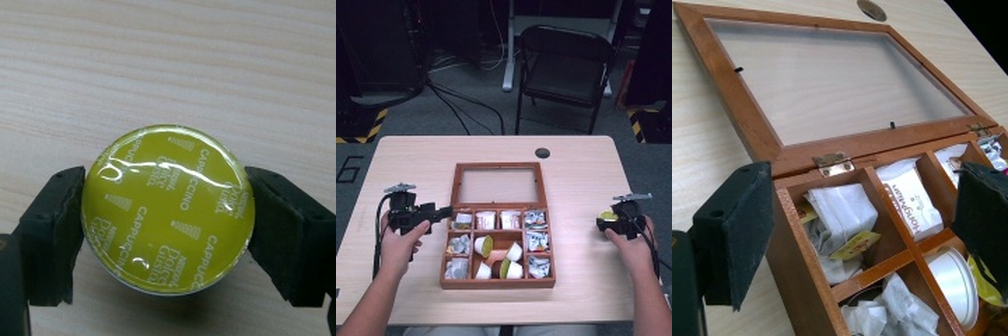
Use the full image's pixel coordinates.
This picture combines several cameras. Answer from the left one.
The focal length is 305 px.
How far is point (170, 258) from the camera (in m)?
0.082
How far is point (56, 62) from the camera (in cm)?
16.3
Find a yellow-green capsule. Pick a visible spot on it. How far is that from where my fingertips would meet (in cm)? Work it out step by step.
Where the fingertips would meet: at (160, 185), depth ≈ 11.2 cm
Yellow-green capsule: at (165, 210), depth ≈ 8.5 cm
Ahead = object depth - fingertip depth = 8.5 - 11.2 = -2.7 cm
Right of the fingertips ≈ -0.1 cm
Down from the fingertips ≈ 0.6 cm
Total distance = √(ahead² + right² + down²) = √((-2.7)² + (-0.1)² + 0.6²) = 2.8 cm
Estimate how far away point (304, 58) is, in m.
0.160
